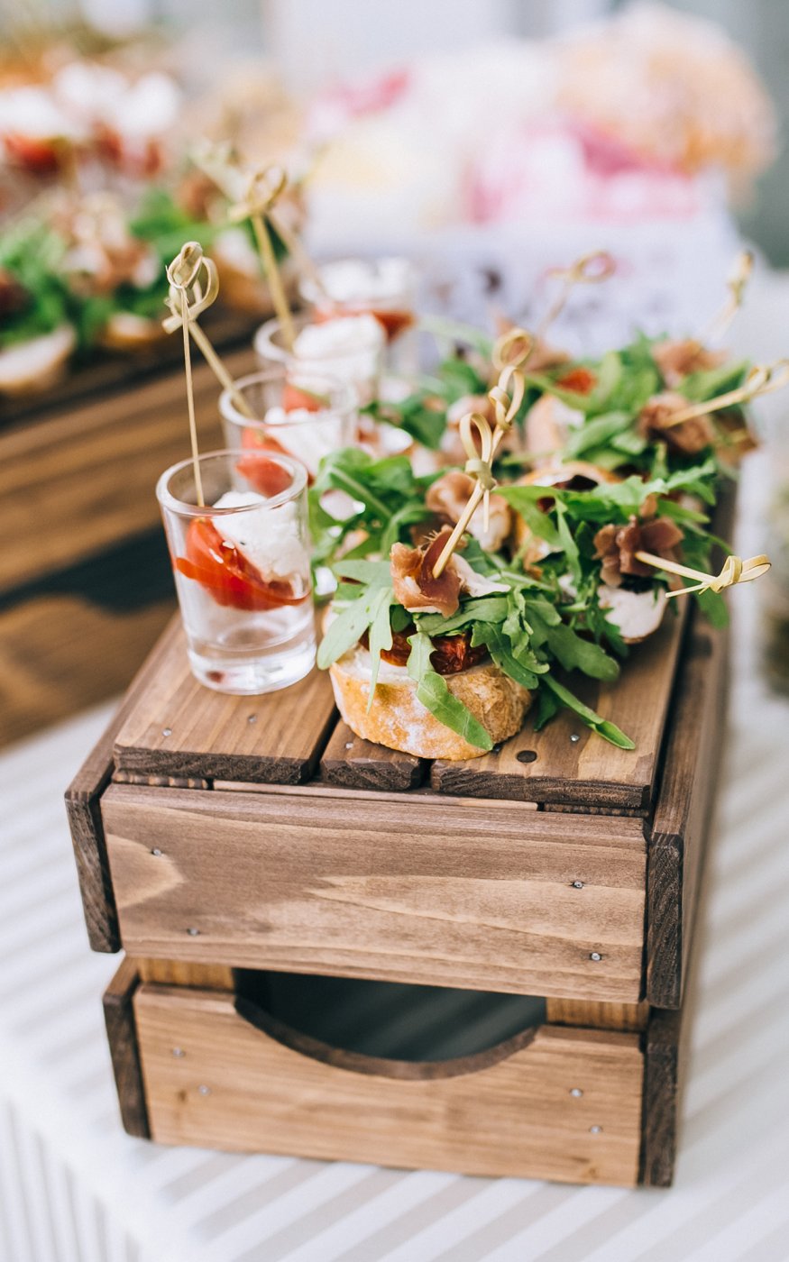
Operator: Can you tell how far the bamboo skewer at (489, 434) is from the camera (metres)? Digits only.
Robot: 0.54
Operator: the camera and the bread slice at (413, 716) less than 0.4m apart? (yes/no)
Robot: no
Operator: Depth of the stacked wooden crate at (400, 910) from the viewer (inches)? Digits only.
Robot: 23
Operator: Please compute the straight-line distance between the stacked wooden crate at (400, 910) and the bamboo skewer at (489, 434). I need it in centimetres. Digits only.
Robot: 14
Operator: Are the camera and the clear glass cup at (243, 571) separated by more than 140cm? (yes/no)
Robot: no
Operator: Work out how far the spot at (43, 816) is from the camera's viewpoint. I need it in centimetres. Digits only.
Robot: 80
